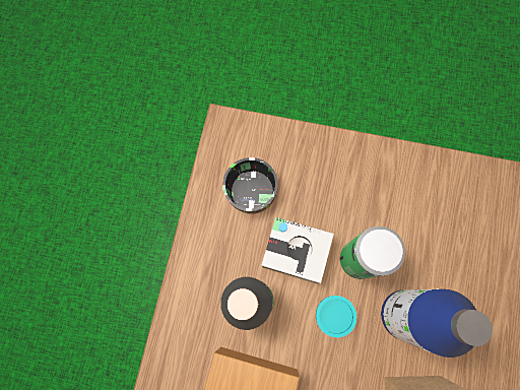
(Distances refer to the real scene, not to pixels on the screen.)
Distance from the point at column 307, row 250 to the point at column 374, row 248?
~0.12 meters

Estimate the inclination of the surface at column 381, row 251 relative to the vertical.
~90°

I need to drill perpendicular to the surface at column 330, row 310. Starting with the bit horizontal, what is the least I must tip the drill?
~90°

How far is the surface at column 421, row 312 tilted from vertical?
~26°

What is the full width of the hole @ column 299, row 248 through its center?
~0.03 meters

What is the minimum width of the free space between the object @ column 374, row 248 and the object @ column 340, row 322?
~0.03 meters

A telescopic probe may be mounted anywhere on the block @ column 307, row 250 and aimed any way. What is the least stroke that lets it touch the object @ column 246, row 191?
~0.02 meters

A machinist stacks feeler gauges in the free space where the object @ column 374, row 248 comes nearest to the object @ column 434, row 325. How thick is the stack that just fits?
~0.03 meters

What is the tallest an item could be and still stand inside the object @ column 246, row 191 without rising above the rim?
~0.04 meters

